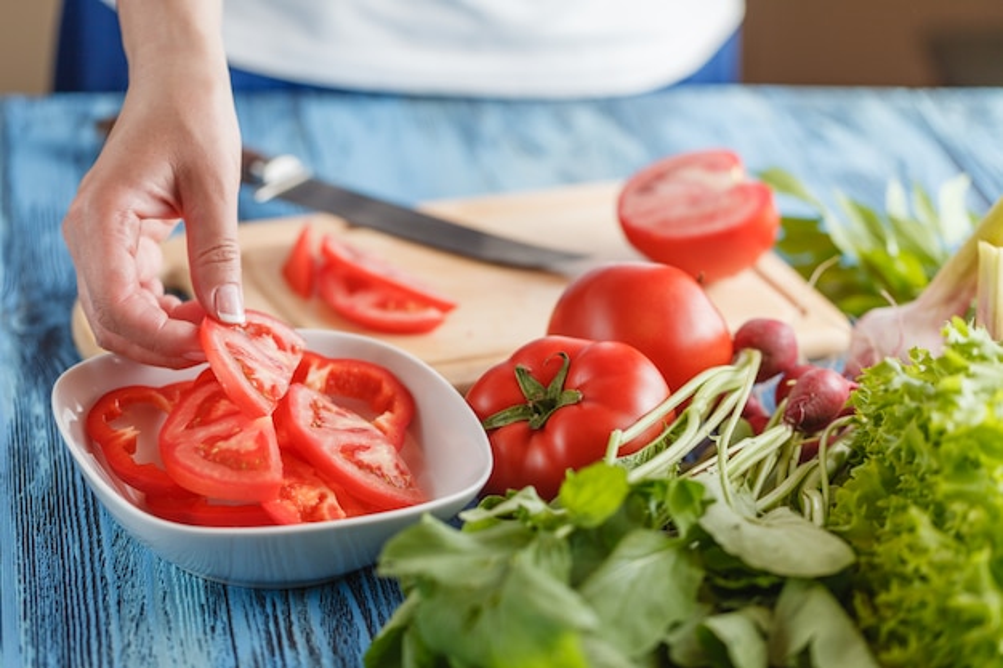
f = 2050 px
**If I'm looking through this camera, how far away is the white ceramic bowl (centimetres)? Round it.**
69 centimeters

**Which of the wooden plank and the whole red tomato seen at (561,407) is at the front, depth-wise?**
the whole red tomato

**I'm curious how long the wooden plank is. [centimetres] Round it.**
35 centimeters

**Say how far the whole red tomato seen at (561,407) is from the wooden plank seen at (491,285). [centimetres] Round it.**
19 centimeters

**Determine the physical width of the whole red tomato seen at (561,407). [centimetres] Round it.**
7 centimeters

